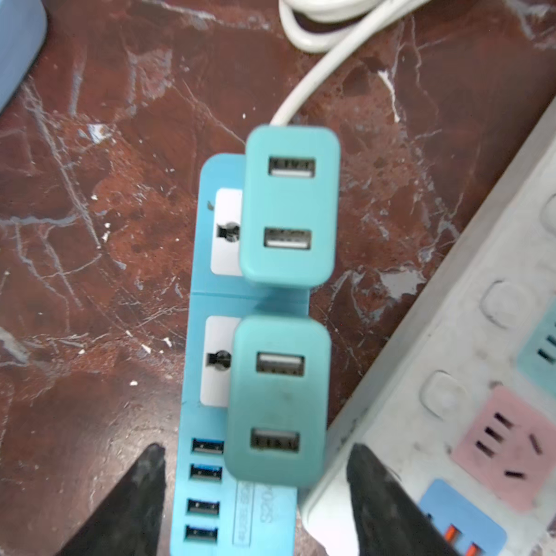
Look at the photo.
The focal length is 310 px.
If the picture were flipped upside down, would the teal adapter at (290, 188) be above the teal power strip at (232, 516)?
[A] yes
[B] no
B
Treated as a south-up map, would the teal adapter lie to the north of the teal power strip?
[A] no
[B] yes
A
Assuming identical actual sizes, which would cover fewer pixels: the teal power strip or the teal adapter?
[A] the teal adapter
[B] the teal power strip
B
